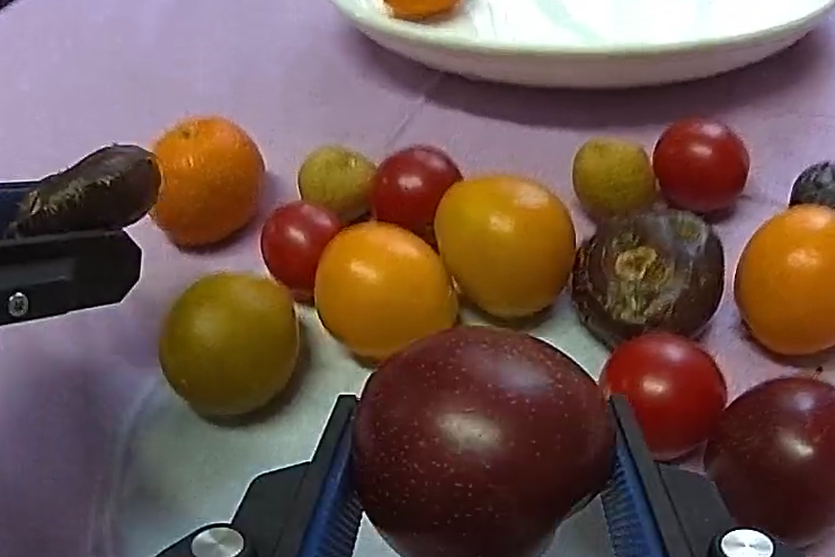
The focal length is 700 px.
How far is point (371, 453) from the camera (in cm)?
9.7
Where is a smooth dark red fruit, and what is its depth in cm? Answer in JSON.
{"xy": [481, 430], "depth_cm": 9.2}
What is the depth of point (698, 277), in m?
0.172
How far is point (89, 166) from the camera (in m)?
0.149
